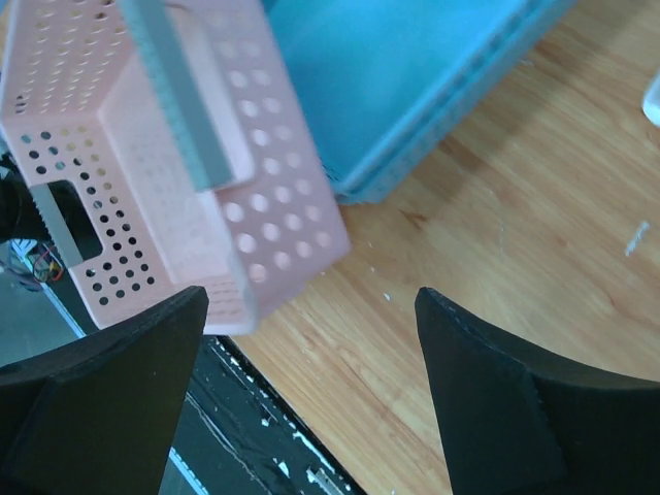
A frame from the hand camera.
Q: Find a pink basket. Give the pixel, then the depth in mm.
A: (155,155), 353 millimeters
Q: How far to the left or right of where the gripper is pointing is the blue basket seen at (413,83)?
A: Close to 79 millimeters right.
